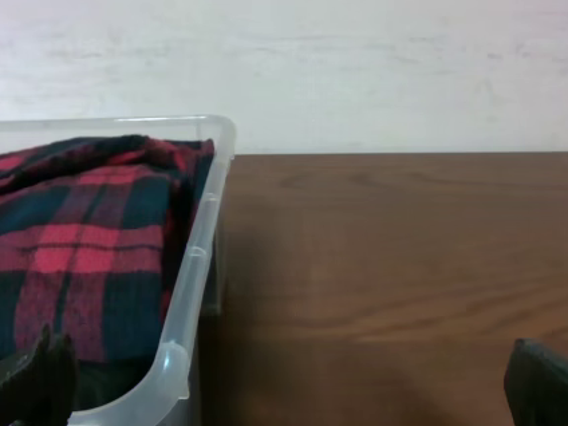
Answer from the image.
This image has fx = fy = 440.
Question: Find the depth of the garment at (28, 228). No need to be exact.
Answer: 18 centimetres.

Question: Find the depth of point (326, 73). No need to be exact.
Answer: 55 centimetres.

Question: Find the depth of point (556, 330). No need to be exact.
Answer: 32 centimetres.

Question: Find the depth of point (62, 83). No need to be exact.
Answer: 56 centimetres.

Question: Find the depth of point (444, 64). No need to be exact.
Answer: 55 centimetres.

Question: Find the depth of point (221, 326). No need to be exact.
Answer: 34 centimetres.

